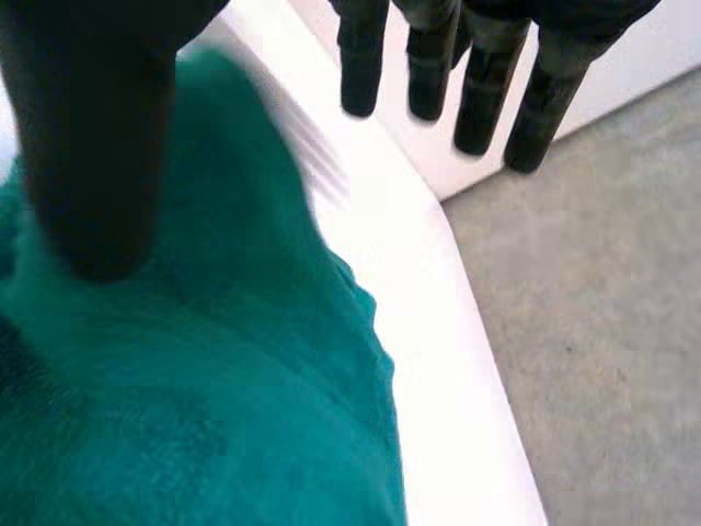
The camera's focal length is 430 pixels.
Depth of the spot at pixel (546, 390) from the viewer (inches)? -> approximately 22.5 in
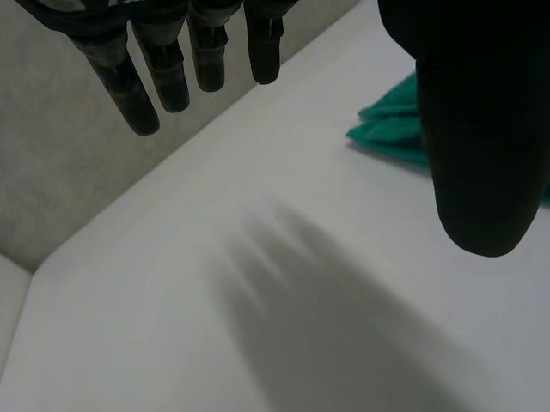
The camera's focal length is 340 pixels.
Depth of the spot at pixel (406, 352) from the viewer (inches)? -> approximately 8.6 in
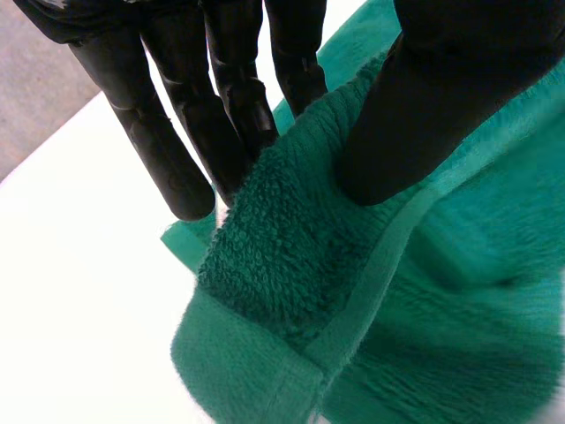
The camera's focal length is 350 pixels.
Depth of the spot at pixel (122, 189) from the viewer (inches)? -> approximately 16.6 in
